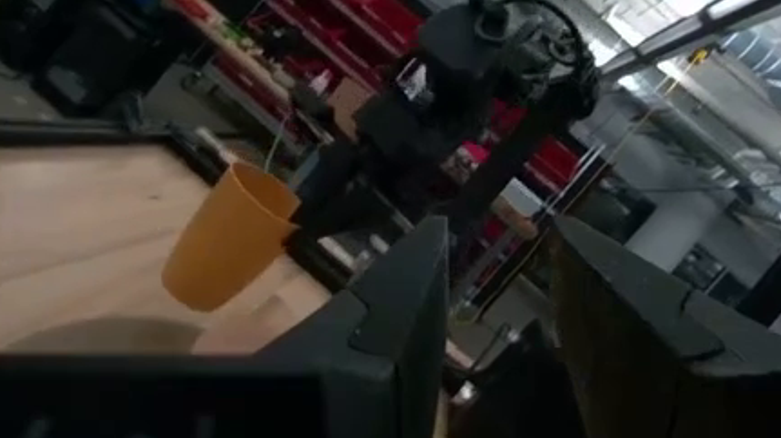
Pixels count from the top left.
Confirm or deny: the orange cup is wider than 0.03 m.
yep

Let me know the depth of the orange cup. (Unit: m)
0.432 m

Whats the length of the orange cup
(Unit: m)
0.118 m

